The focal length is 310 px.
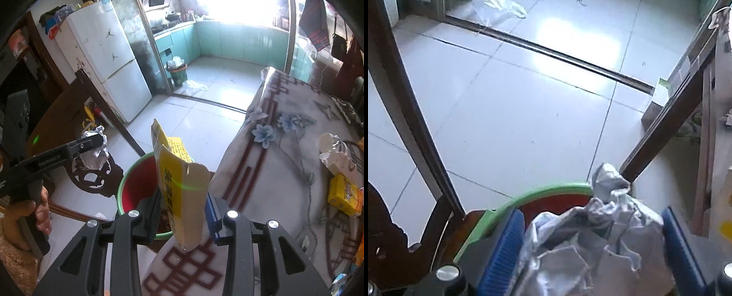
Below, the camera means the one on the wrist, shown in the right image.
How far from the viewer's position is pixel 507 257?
3.85 inches

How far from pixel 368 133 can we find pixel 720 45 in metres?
1.20

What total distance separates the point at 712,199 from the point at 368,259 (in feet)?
1.29

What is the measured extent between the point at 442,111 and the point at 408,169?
0.28 m

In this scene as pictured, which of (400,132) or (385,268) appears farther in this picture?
(400,132)

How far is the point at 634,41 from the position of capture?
1613 mm

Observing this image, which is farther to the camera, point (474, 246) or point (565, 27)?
point (565, 27)

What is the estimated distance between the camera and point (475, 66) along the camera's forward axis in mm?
1319

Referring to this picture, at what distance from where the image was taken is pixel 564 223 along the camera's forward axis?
0.11m

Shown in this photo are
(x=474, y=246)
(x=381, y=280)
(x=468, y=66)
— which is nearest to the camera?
(x=474, y=246)

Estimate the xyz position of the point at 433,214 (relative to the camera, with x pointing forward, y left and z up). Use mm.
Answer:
(481, 197, -110)

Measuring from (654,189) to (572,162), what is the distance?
0.33m

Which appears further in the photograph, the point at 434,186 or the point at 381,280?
the point at 434,186

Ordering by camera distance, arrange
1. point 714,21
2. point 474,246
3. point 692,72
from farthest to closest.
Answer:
point 692,72
point 714,21
point 474,246

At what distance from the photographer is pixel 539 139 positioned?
1.17m

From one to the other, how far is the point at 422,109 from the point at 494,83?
0.33 metres

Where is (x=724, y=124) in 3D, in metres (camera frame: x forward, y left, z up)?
(0.367, -0.235, 0.030)

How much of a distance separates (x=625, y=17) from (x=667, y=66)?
0.45 meters

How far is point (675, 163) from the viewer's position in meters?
1.19

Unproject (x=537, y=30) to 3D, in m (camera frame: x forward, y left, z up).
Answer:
(1.517, 0.074, 0.609)

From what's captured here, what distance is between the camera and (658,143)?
0.88 meters

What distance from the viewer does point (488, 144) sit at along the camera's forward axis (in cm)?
112.4

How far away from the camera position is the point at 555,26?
5.107ft
